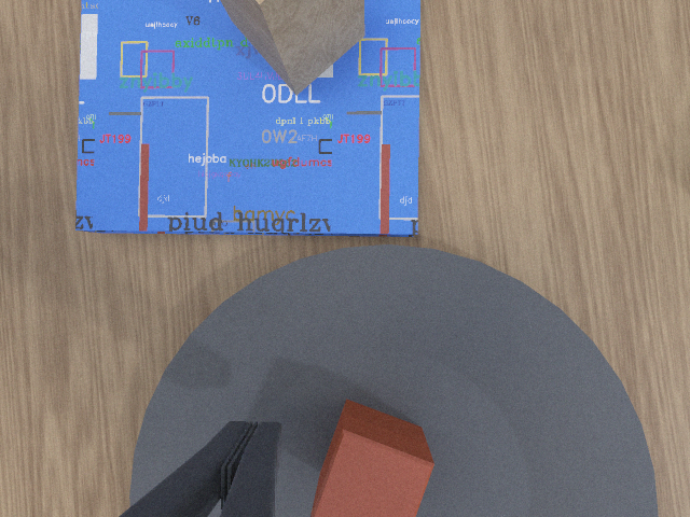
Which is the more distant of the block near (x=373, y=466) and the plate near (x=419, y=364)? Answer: Out of the block near (x=373, y=466) and the plate near (x=419, y=364), the one further from the camera is the plate.
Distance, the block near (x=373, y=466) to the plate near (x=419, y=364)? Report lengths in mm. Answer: The direct distance between the block near (x=373, y=466) and the plate near (x=419, y=364) works out to 53 mm.
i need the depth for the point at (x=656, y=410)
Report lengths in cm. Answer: The point at (x=656, y=410) lies at roughly 19.1 cm from the camera.
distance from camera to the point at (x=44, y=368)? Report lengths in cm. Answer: The depth of the point at (x=44, y=368) is 20.6 cm.
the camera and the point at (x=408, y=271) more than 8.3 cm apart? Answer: Yes
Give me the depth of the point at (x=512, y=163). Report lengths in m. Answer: Measured from the camera, the point at (x=512, y=163) is 0.196 m away.
